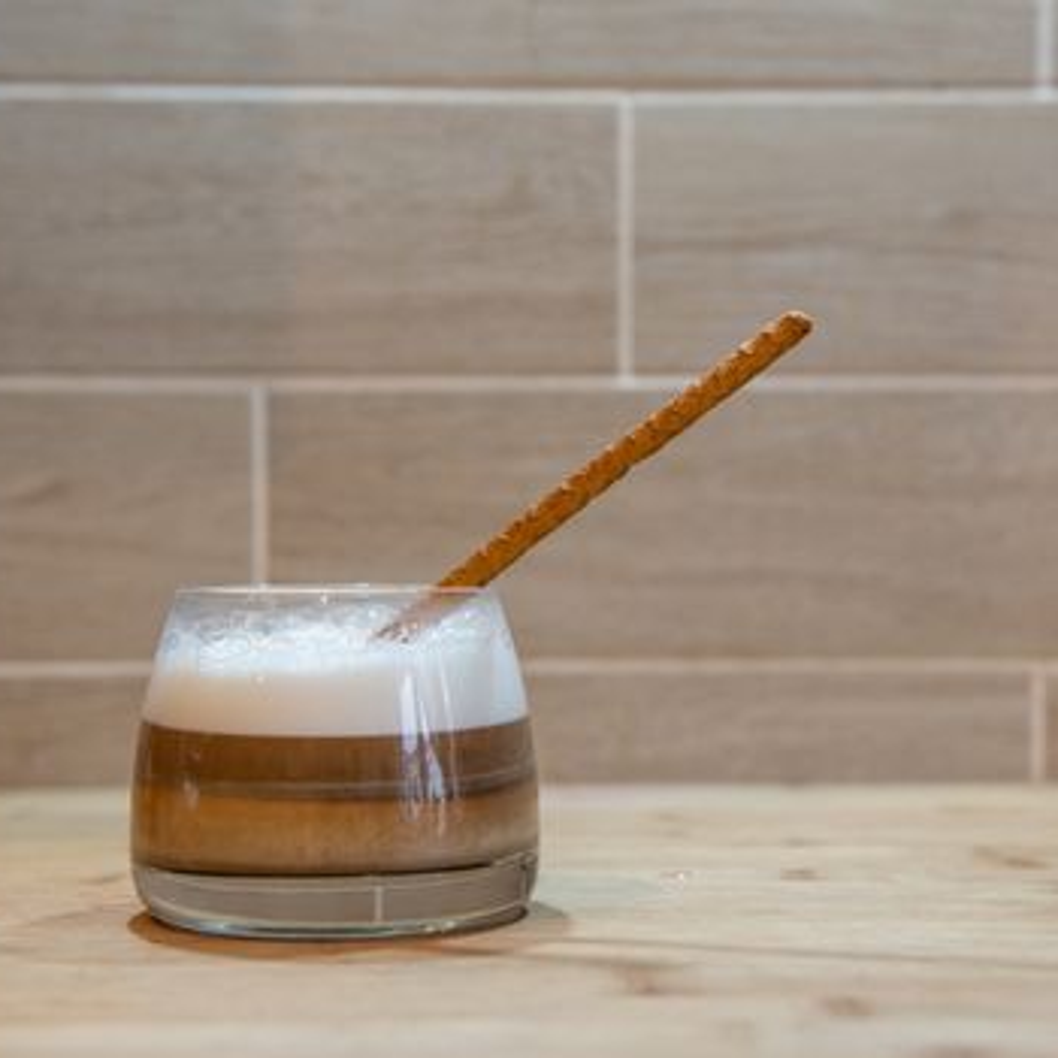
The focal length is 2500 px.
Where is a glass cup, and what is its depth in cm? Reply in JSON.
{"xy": [334, 763], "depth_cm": 53.9}
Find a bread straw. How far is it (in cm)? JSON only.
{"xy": [609, 470], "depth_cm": 55.5}
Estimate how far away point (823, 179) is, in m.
0.81
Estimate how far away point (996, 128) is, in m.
0.81
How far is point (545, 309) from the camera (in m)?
0.81
